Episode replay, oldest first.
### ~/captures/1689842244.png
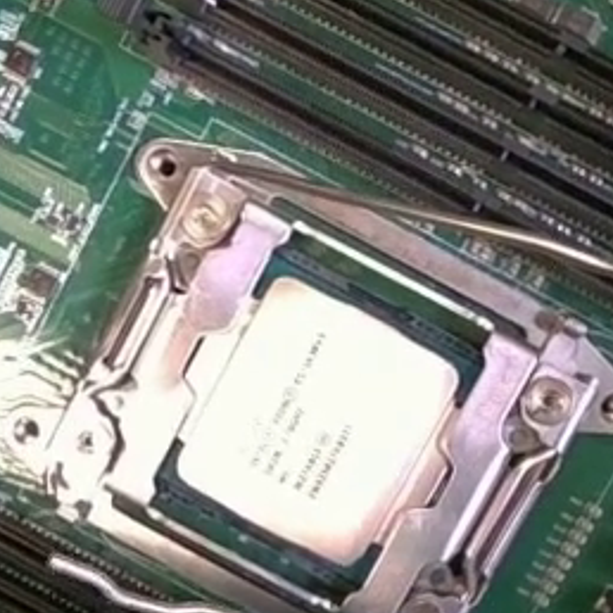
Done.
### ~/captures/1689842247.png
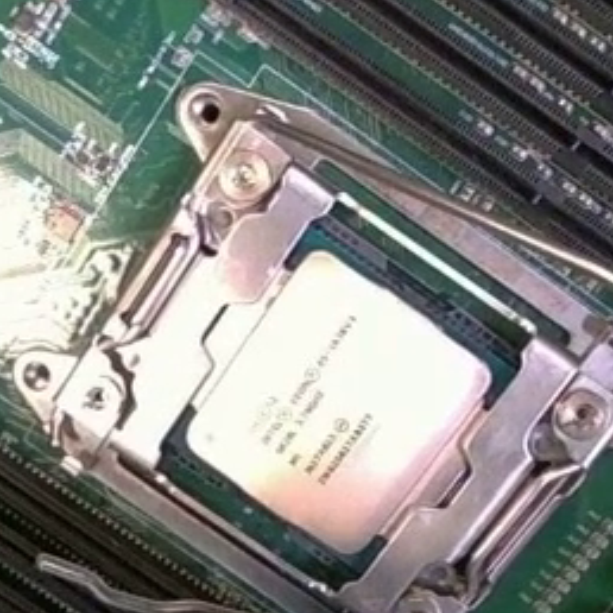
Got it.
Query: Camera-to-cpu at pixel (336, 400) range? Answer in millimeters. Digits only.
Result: 158
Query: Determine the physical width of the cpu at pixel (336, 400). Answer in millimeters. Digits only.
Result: 37
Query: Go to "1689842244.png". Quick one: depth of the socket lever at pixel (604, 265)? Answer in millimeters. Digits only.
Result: 165
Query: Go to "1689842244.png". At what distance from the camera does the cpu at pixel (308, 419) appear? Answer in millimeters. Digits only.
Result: 165
